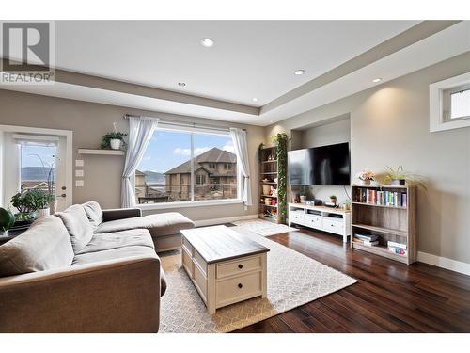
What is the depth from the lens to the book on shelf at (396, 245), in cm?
275.6
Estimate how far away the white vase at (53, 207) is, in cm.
321.5
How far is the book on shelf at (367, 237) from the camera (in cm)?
309.2
